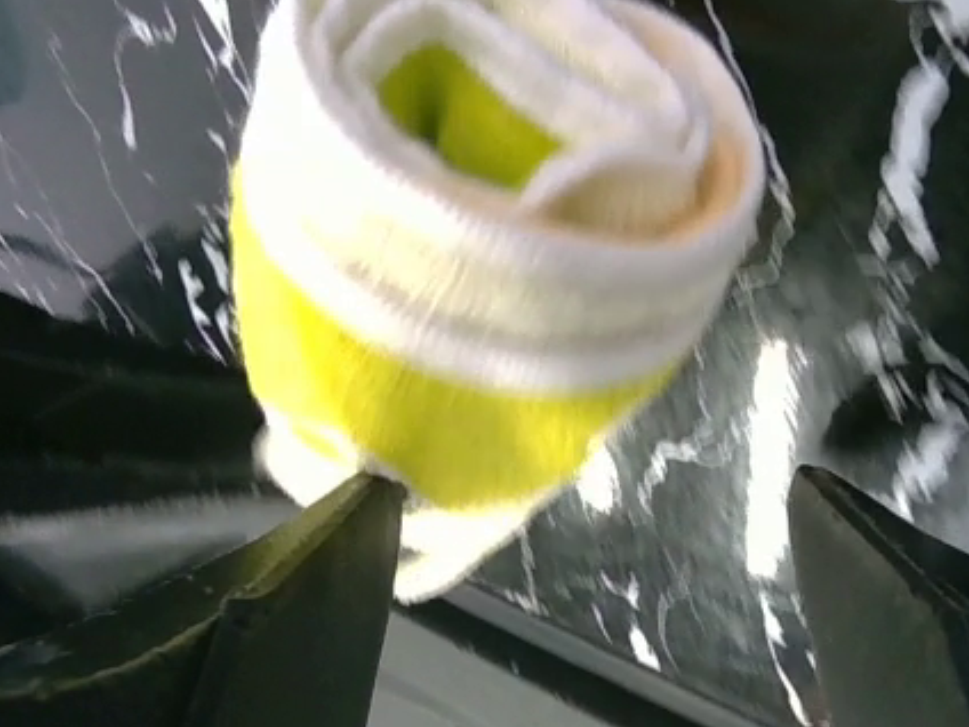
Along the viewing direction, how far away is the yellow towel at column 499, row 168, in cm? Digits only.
11.0

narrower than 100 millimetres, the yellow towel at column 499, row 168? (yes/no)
yes

